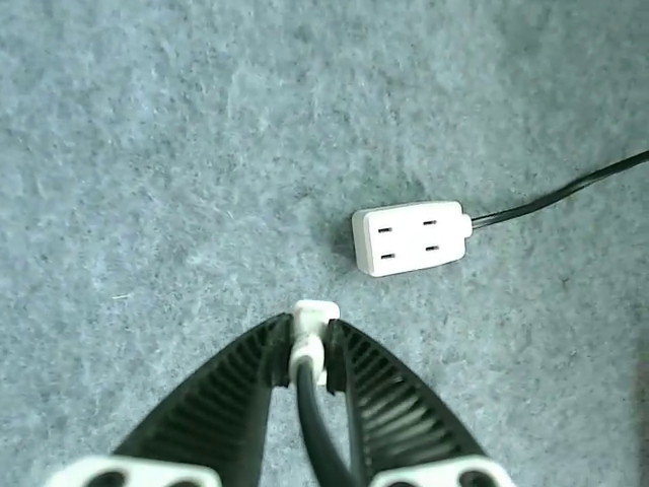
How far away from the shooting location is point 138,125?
186mm

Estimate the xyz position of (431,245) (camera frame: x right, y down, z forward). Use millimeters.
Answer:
(43, 0, 209)

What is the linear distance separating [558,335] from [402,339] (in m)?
0.097

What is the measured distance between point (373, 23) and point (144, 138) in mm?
113

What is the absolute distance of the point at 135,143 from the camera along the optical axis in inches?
7.34

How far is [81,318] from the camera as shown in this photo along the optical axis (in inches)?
7.38

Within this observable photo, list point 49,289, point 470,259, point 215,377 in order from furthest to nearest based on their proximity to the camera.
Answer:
point 470,259, point 49,289, point 215,377

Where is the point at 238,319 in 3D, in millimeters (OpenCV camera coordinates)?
(-44, 34, 206)

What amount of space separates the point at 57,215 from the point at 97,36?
72 millimetres

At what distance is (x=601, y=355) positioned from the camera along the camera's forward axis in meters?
0.272

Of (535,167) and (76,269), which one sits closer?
(76,269)

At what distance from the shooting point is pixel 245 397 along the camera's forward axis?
0.312ft

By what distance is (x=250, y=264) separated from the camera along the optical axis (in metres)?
0.205

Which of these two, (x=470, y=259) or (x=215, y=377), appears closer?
(x=215, y=377)

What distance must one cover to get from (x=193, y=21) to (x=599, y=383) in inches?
11.41

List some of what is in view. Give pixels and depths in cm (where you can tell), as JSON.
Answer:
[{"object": "small white plug", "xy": [313, 316]}, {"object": "grey carpet", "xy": [153, 153], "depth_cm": 18.9}, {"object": "free socket", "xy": [410, 238], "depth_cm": 20.5}]

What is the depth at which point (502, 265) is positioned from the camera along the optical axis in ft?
0.802

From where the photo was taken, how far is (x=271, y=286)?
0.209 meters
